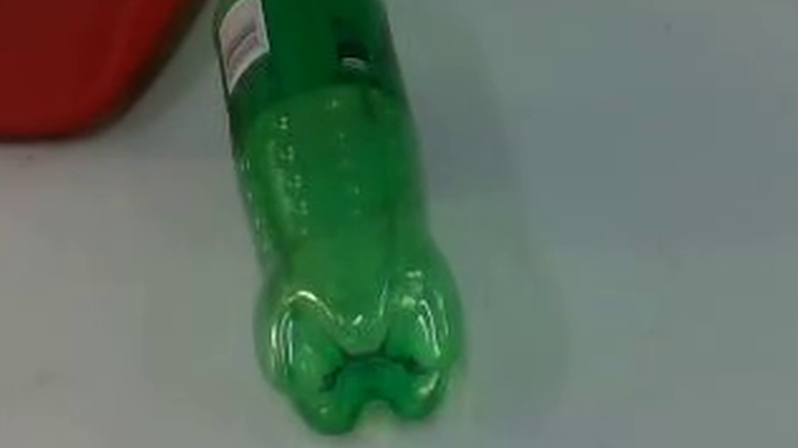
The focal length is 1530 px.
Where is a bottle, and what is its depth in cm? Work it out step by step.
Location: (356, 323)
Edges: (239, 161), (416, 137)
Span in the image = sqrt((416 - 239)**2 + (161 - 137)**2) = 179 px
Actual span ~ 5.7 cm
Distance from the camera = focal length * actual span / span in the image = 1530 * 5.7 / 179 = 48.7 cm
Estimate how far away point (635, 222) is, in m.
0.530
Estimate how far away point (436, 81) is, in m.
0.578
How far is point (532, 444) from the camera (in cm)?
47.2
